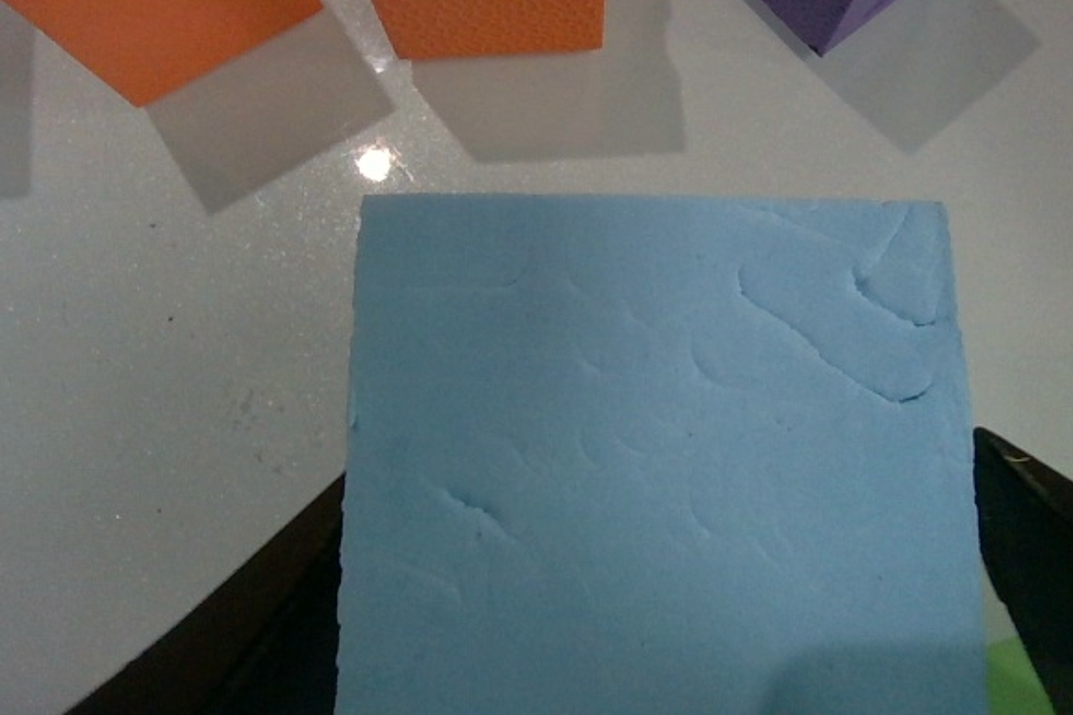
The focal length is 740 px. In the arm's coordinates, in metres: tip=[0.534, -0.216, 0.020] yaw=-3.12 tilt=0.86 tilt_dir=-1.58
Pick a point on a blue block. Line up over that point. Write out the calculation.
Blue block: pixel (660, 464)
Where the gripper would land: (657, 437)
Error right in the image ≈ -0.004 m
Error up in the image ≈ -0.007 m
Image right, in the arm's axes = (cos(yaw), sin(yaw)) = (cos(-3.12), sin(-3.12)) = (-1.000, -0.022)
Image up, in the arm's axes = (-sin(yaw), cos(yaw)) = (0.022, -1.000)
Move = error right · image right + error up · image up = -0.004 · (-1.000, -0.022) + (-0.007) · (0.022, -1.000) = (0.004, 0.007) m
New position = tip + move = (0.534, -0.216) + (0.004, 0.007) = (0.538, -0.209) m
Length of the move = √(0.004² + 0.007²) = 0.008 m
Lined up to begin with (within 0.02 m)? 0.008 < 0.02, so yes
